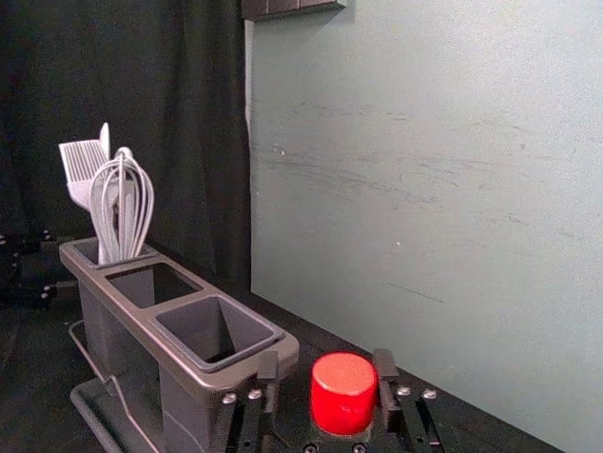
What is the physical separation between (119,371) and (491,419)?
1.152ft

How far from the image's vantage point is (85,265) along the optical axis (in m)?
0.276

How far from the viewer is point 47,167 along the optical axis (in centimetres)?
75.2

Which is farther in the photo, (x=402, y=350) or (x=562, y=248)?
(x=402, y=350)

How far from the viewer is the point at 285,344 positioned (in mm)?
205

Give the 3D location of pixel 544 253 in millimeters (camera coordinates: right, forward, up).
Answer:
(379, 581, -42)

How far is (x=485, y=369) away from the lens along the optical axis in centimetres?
67.9

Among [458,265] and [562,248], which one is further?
[458,265]

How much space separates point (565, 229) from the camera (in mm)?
557

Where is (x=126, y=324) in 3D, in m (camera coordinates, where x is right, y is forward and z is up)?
(-0.105, 0.223, -0.059)

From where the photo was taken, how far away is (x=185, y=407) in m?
0.212

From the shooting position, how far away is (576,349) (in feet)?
1.898

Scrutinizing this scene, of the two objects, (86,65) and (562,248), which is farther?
(86,65)

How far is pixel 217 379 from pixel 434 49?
0.639 metres

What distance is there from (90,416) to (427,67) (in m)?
0.671

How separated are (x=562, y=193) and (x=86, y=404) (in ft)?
2.148

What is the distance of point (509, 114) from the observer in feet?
1.881

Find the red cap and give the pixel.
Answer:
(343, 392)
